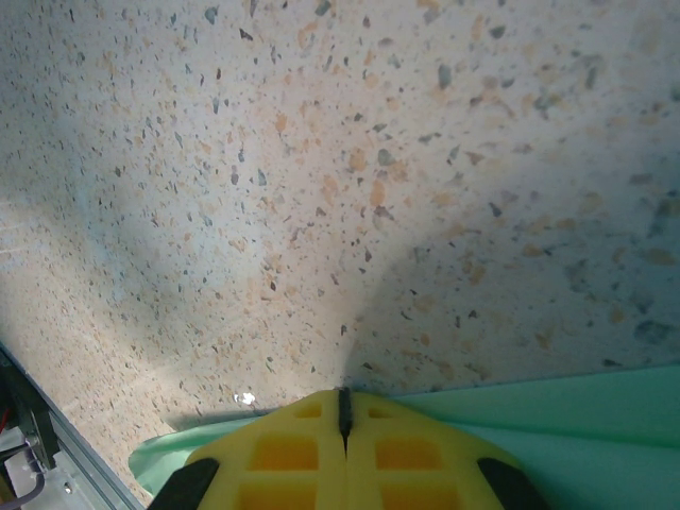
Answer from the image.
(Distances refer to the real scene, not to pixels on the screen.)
distance between the point at (394, 480) and the point at (375, 43) - 6.6cm
the point at (135, 375) observed depth - 18.0cm
3D distance between the point at (337, 275) and the point at (135, 375) - 13.8cm
camera-to-point at (597, 483) distance - 6.1cm
3D distance between the point at (207, 451) and the point at (70, 309) - 19.3cm
farther from lens, the point at (394, 480) or the point at (337, 275) - the point at (337, 275)
